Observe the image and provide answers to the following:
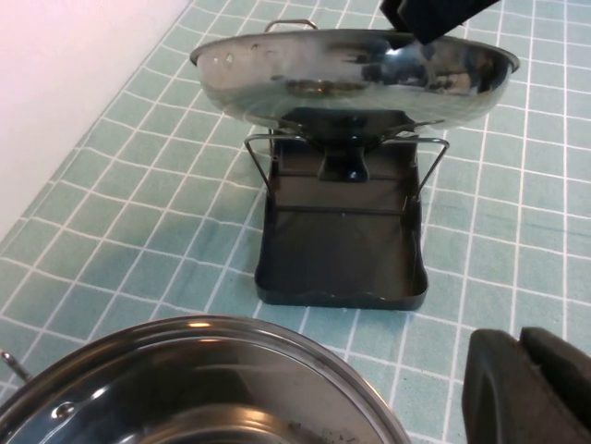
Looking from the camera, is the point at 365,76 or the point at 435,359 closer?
the point at 365,76

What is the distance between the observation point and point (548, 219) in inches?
21.25

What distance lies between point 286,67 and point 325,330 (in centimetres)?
23.7

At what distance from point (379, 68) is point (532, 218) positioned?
310mm

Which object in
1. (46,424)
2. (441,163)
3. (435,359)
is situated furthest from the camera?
(441,163)

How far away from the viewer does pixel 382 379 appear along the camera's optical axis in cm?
43.8

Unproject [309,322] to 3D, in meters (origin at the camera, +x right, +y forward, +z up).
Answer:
(0.015, 0.474, -0.079)

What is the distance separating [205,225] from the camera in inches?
21.65

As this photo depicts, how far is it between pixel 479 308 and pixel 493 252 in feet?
0.213

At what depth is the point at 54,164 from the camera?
0.566 m

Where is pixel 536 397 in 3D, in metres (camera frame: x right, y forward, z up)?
(0.036, 0.084, -0.025)

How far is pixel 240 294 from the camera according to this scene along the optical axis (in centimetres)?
49.5

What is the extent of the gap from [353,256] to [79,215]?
277mm

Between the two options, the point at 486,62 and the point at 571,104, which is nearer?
the point at 486,62

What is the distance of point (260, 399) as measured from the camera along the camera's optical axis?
34.3cm

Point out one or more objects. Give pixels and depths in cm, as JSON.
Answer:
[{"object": "lid", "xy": [350, 74], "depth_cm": 30.6}, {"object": "rack tray", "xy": [343, 258], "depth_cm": 51.5}]

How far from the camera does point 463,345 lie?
45.6cm

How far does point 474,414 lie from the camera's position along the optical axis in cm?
10.7
